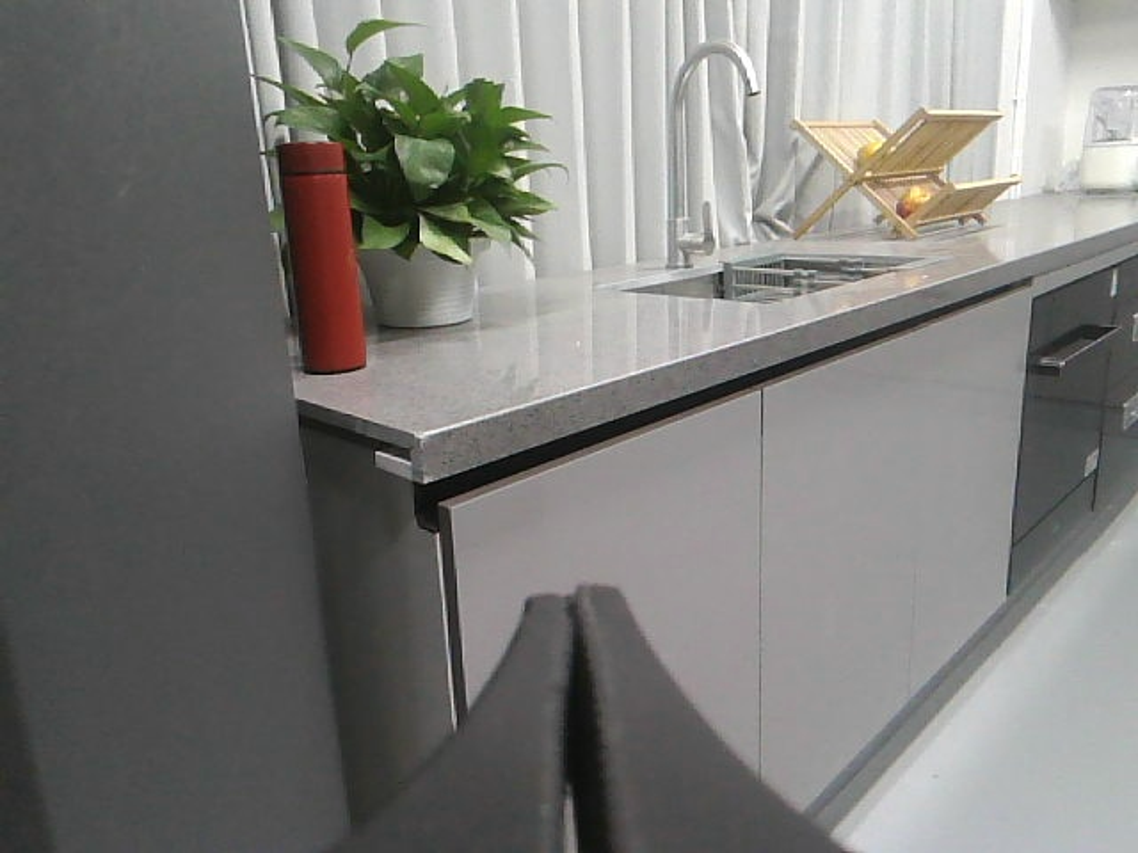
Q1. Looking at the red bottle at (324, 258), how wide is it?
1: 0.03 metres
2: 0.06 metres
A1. 2

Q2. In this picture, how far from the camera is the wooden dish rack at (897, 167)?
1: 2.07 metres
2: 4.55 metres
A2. 1

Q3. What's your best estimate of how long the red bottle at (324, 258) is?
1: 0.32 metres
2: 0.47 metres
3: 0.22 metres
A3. 3

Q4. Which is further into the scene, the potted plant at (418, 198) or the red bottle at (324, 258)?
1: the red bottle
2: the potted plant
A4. 2

